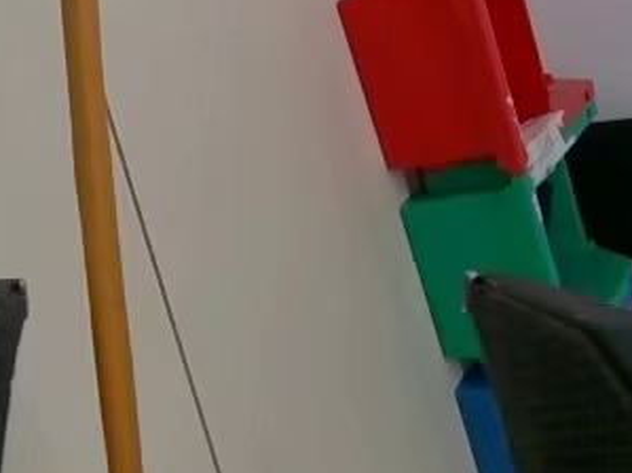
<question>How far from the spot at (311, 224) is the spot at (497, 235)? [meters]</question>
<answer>0.113</answer>
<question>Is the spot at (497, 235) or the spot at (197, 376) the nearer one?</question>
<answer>spot at (197, 376)</answer>
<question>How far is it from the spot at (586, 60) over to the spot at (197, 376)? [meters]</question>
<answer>0.420</answer>
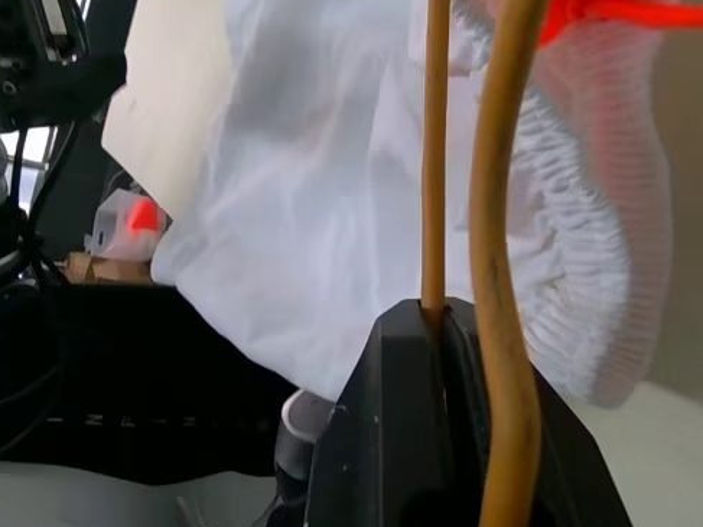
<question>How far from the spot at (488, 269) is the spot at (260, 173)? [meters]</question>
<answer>0.268</answer>
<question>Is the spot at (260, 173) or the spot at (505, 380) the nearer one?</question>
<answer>spot at (505, 380)</answer>
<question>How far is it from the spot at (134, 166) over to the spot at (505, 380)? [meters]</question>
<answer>0.581</answer>
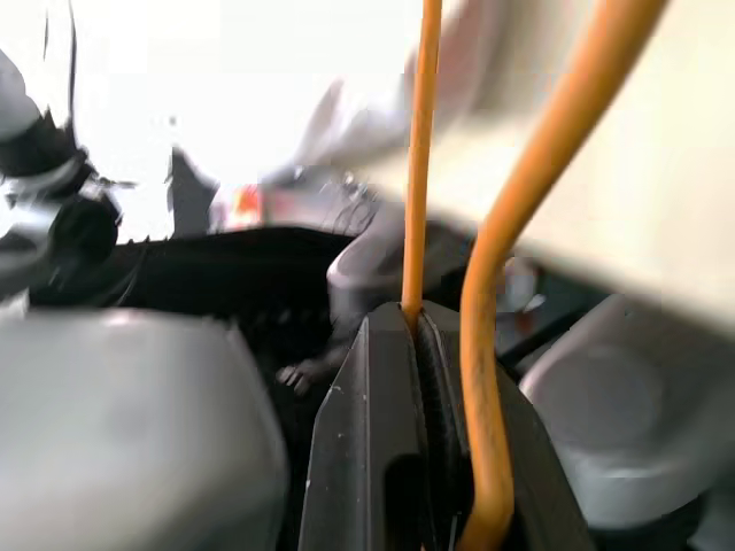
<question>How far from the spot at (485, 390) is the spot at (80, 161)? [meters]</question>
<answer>0.403</answer>
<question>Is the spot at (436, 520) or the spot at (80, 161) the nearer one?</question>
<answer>spot at (436, 520)</answer>
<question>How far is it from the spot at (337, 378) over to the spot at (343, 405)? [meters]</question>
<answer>0.007</answer>
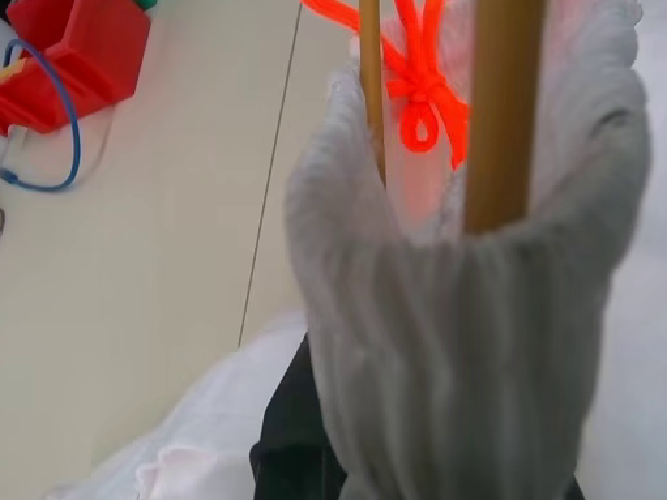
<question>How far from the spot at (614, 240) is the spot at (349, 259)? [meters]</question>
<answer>0.042</answer>
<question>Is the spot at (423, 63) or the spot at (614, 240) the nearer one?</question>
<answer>spot at (614, 240)</answer>
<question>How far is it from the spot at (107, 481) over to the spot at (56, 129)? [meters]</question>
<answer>0.422</answer>
